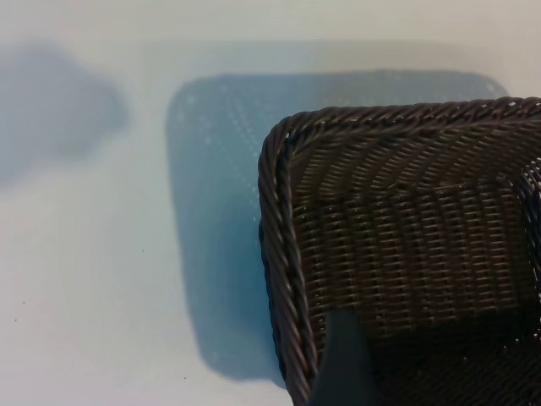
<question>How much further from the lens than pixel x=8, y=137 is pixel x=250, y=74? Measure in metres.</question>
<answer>0.074 m</answer>
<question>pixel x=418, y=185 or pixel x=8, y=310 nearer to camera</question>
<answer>pixel x=8, y=310</answer>
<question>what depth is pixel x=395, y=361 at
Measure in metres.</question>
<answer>0.353 m</answer>
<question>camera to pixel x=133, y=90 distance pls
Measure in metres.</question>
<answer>0.316 m</answer>
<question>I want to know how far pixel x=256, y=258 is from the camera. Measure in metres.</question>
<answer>0.330 m</answer>
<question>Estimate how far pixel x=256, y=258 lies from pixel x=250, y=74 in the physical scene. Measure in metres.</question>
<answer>0.148 m</answer>
